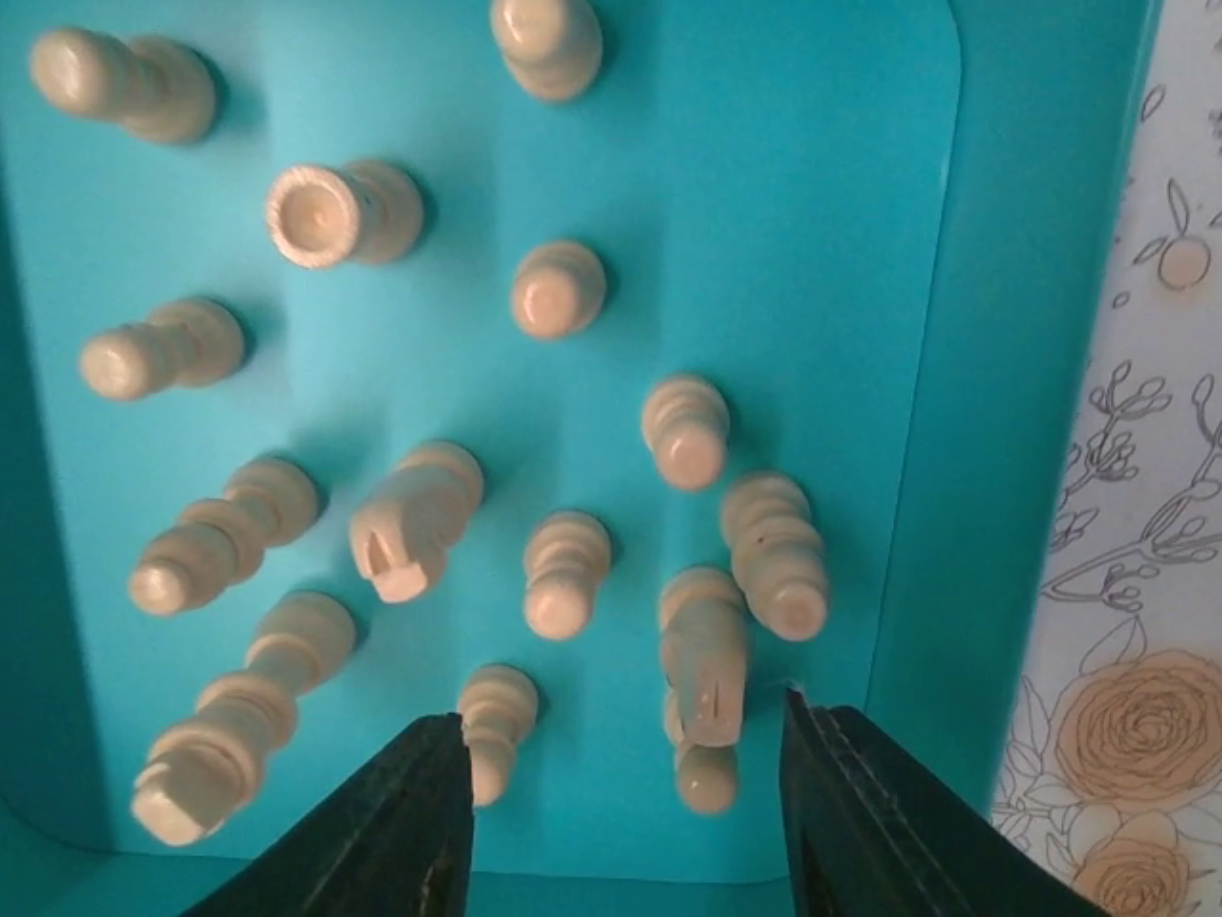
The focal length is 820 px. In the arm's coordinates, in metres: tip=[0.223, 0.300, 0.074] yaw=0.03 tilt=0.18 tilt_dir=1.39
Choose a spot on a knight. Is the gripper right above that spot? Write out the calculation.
Knight: at (703, 658)
Going straight down, the gripper lands at: (636, 554)
Gap right in the picture ≈ 0.010 m
Gap up in the picture ≈ -0.007 m
Picture right, in the arm's axes = (cos(yaw), sin(yaw)) = (cos(0.03), sin(0.03)) = (1.000, 0.030)
Picture up, in the arm's axes = (-sin(yaw), cos(yaw)) = (-0.030, 1.000)
Move = gap right · picture right + gap up · picture up = 0.010 · (1.000, 0.030) + (-0.007) · (-0.030, 1.000) = (0.010, -0.007) m
New position = tip + move = (0.223, 0.300) + (0.010, -0.007) = (0.233, 0.293) m
Length of the move = √(0.010² + (-0.007)²) = 0.012 m
Lined up (within 0.02 m)? 0.012 < 0.02, so yes
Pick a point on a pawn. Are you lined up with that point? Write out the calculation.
Pawn: at (707, 776)
Going straight down, the gripper lands at: (636, 554)
Gap right in the picture ≈ 0.011 m
Gap up in the picture ≈ -0.031 m
Picture right, in the arm's axes = (cos(yaw), sin(yaw)) = (cos(0.03), sin(0.03)) = (1.000, 0.030)
Picture up, in the arm's axes = (-sin(yaw), cos(yaw)) = (-0.030, 1.000)
Move = gap right · picture right + gap up · picture up = 0.011 · (1.000, 0.030) + (-0.031) · (-0.030, 1.000) = (0.012, -0.031) m
New position = tip + move = (0.223, 0.300) + (0.012, -0.031) = (0.235, 0.269) m
Length of the move = √(0.012² + (-0.031)²) = 0.033 m
Lined up (within 0.02 m)? 0.033 ≥ 0.02, so no
